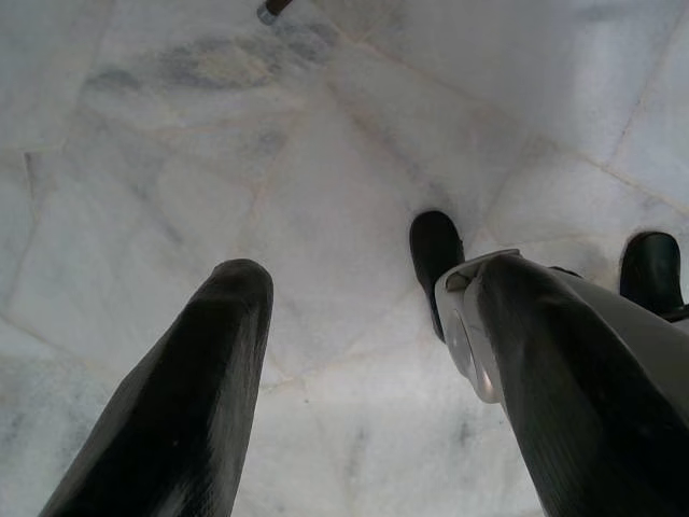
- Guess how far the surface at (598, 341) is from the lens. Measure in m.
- 0.066 m
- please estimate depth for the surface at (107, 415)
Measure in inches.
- 2.4 in
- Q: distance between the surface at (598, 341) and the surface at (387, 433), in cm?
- 64.9 cm
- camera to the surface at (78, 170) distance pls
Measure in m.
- 0.667 m
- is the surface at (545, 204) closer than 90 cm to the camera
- yes
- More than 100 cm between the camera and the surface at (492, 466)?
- no
